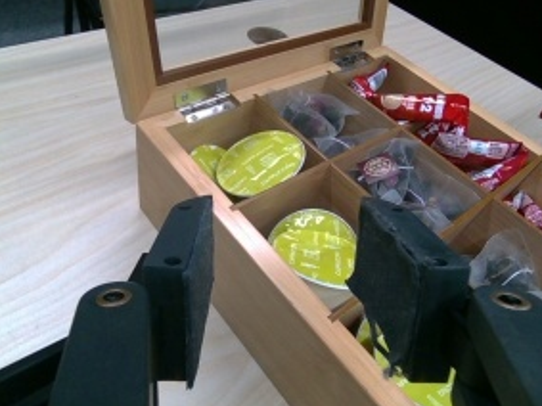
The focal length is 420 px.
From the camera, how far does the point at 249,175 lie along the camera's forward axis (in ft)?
0.77

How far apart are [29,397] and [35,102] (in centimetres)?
33.7

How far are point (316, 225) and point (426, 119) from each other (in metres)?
0.11

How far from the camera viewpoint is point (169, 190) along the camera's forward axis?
9.09 inches

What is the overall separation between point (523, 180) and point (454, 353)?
26.0 cm

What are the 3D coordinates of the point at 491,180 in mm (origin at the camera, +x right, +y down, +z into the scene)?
(139, -14, 268)

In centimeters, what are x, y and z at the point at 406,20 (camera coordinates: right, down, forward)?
(18.7, -25.3, 58.7)

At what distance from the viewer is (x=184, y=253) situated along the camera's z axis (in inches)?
3.03

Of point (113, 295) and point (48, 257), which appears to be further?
point (48, 257)

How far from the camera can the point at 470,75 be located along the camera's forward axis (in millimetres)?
510

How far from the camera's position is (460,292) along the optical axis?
76 millimetres

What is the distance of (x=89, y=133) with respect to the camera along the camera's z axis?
1.062 feet

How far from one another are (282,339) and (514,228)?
0.494 ft

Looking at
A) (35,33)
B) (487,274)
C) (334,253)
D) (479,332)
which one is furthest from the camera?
(35,33)

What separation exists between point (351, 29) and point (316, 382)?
25.8cm

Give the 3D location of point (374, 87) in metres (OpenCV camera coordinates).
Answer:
(0.079, -0.088, 0.323)

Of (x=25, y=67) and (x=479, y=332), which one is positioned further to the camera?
(x=25, y=67)

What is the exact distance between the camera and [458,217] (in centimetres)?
24.4

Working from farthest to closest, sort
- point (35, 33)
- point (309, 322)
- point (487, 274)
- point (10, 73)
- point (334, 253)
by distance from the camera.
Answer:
point (35, 33) > point (10, 73) > point (487, 274) > point (334, 253) > point (309, 322)

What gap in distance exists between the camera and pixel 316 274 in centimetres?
18.9

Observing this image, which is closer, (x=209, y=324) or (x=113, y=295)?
(x=113, y=295)

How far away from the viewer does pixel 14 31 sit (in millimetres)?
1468

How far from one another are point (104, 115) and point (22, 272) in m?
0.15
